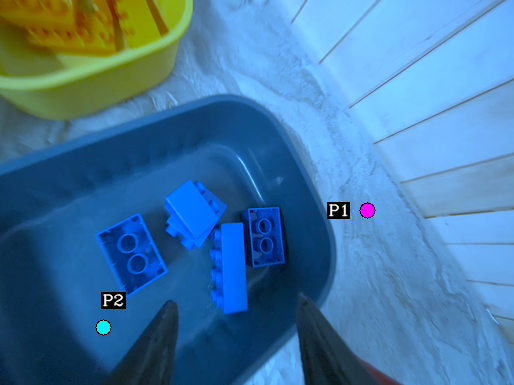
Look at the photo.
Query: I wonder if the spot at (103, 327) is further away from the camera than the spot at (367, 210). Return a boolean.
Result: false
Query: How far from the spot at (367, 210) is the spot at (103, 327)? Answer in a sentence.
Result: That's roughly 299 mm.
